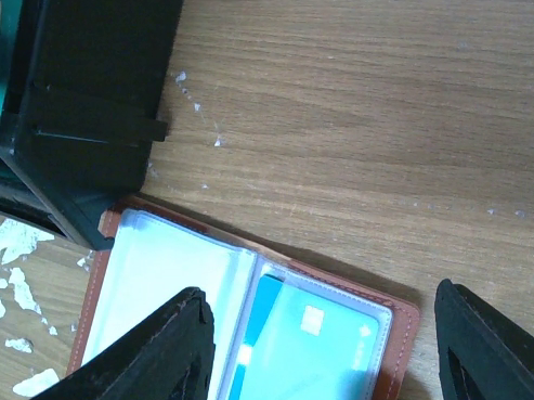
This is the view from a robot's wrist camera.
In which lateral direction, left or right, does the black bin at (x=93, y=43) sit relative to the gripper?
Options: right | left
left
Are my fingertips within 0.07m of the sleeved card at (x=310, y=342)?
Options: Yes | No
No
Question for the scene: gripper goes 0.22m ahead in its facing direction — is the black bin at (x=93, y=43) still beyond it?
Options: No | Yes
No
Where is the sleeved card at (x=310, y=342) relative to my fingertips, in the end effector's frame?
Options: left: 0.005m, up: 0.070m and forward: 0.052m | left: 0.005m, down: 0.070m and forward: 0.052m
left: 0.005m, down: 0.070m and forward: 0.052m
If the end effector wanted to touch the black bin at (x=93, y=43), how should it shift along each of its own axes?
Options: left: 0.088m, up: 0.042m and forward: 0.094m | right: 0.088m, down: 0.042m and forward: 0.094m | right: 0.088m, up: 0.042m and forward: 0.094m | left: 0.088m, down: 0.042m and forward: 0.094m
left: 0.088m, up: 0.042m and forward: 0.094m
